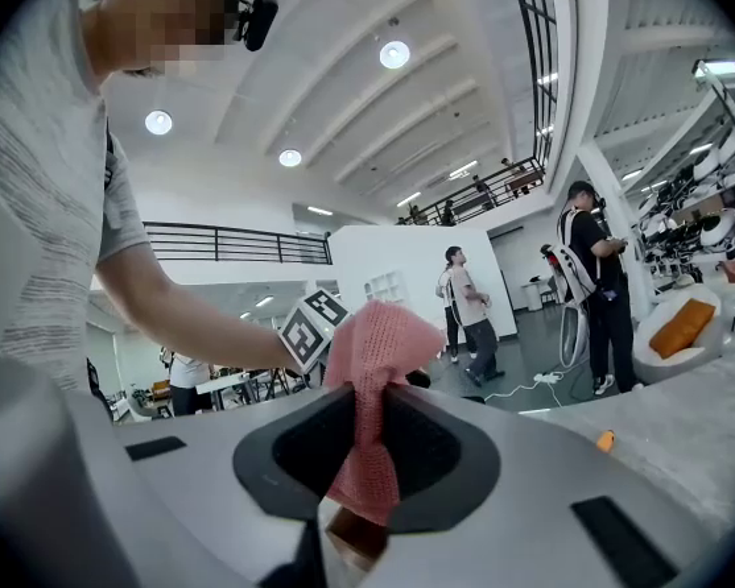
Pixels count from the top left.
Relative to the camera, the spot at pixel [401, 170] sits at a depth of 21 feet.
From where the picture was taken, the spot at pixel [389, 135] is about 16 feet away.
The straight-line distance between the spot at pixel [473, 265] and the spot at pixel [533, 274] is 8 feet.
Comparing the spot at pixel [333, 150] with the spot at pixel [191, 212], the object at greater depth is the spot at pixel [333, 150].
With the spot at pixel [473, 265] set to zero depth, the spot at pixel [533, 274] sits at 3 feet.
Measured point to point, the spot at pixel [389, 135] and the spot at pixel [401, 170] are 5 feet apart.
